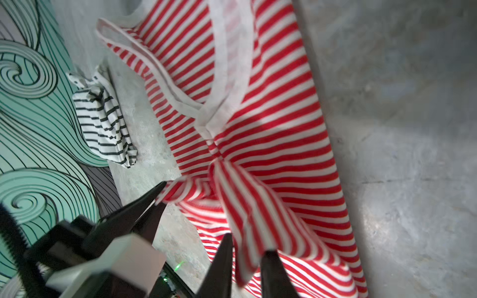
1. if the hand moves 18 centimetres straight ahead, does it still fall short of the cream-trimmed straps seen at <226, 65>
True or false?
False
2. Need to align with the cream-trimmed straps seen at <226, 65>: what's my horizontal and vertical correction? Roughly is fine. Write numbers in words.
One centimetre to the left; eight centimetres up
